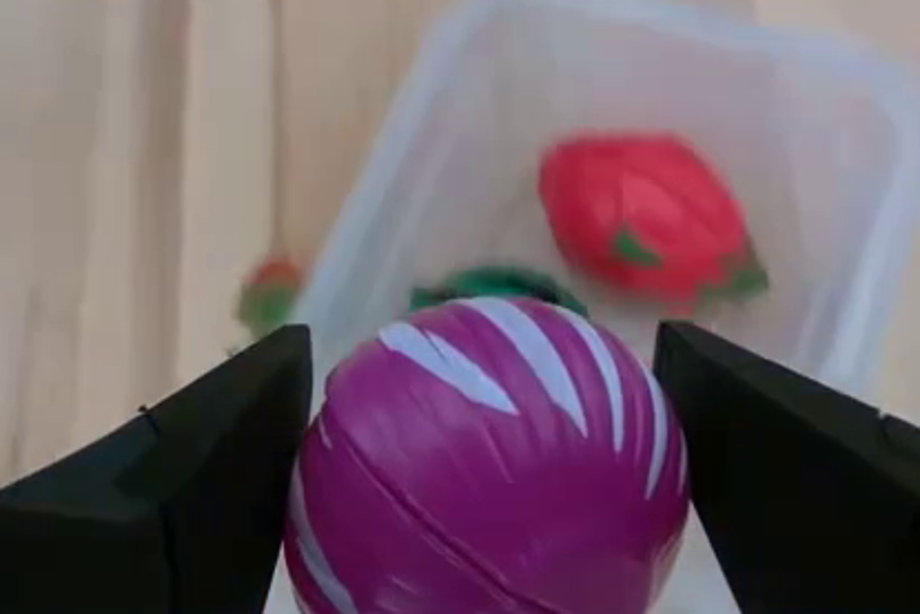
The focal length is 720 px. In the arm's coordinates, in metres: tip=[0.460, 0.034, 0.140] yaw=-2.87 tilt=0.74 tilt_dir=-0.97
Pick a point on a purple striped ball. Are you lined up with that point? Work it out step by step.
Purple striped ball: pixel (488, 471)
Where the gripper would land if it went straight down: (482, 351)
Gap right in the image ≈ 0.005 m
Gap up in the image ≈ -0.018 m
Image right, in the arm's axes = (cos(yaw), sin(yaw)) = (cos(-2.87), sin(-2.87)) = (-0.963, -0.268)
Image up, in the arm's axes = (-sin(yaw), cos(yaw)) = (0.268, -0.963)
Move = gap right · image right + gap up · image up = 0.005 · (-0.963, -0.268) + (-0.018) · (0.268, -0.963) = (-0.010, 0.016) m
Goal = tip + move = (0.460, 0.034) + (-0.010, 0.016) = (0.450, 0.050) m
Length of the move = √((-0.010)² + 0.016²) = 0.019 m
Lined up (within 0.02 m)? 0.019 < 0.02, so yes
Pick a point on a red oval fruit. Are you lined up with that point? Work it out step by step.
Red oval fruit: pixel (641, 209)
Where the gripper would land if it went straight down: (482, 351)
Gap right in the image ≈ 0.028 m
Gap up in the image ≈ 0.053 m
Image right, in the arm's axes = (cos(yaw), sin(yaw)) = (cos(-2.87), sin(-2.87)) = (-0.963, -0.268)
Image up, in the arm's axes = (-sin(yaw), cos(yaw)) = (0.268, -0.963)
Move = gap right · image right + gap up · image up = 0.028 · (-0.963, -0.268) + 0.053 · (0.268, -0.963) = (-0.013, -0.059) m
Goal = tip + move = (0.460, 0.034) + (-0.013, -0.059) = (0.447, -0.025) m
Length of the move = √((-0.013)² + (-0.059)²) = 0.060 m
Lined up (within 0.02 m)? 0.060 ≥ 0.02, so no
